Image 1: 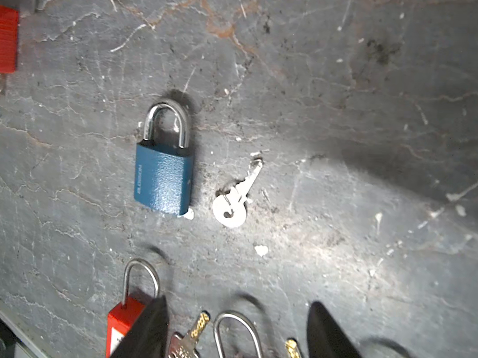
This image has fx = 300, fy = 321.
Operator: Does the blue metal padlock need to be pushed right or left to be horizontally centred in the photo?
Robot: right
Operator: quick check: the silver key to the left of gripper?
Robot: yes
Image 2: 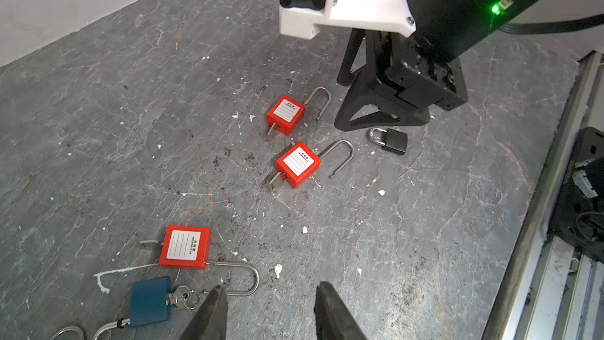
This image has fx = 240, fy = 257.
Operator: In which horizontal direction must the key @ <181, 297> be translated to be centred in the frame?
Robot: right
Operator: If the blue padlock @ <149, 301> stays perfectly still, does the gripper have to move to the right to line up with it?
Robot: no
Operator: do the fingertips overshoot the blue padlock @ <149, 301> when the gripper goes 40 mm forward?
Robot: no
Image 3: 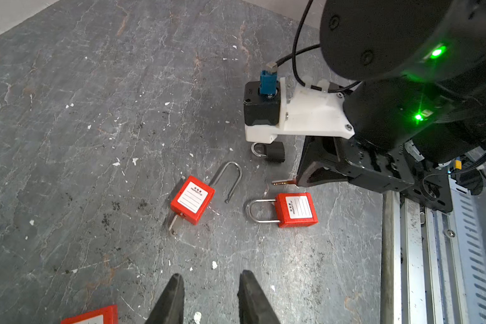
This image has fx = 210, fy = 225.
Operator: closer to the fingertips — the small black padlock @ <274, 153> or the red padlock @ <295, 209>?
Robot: red padlock
